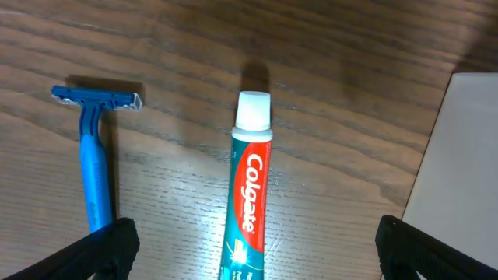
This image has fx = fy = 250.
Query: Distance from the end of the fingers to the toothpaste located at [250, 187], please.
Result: 3.8 cm
